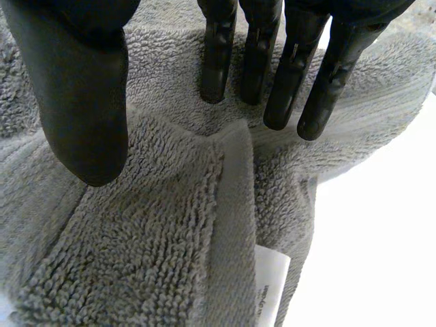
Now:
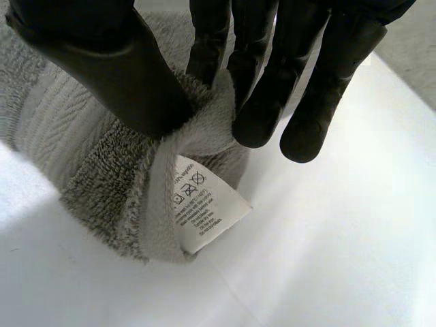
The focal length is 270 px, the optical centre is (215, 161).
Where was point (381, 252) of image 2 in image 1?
out of view
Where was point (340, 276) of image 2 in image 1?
out of view
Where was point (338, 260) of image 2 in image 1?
out of view
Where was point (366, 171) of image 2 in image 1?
out of view
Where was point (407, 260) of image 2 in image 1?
out of view
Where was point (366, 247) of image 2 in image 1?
out of view
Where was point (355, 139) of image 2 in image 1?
[432, 211]
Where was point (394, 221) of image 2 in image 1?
out of view
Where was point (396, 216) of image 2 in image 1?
out of view
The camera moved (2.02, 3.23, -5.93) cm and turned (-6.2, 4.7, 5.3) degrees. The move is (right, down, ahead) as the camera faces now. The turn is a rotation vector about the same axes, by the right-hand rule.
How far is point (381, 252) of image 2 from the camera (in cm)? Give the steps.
In image 1: out of view, so can't triangulate
Depth ≈ 31.4 cm
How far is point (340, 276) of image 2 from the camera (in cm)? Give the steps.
In image 1: out of view, so can't triangulate
Depth ≈ 28.2 cm
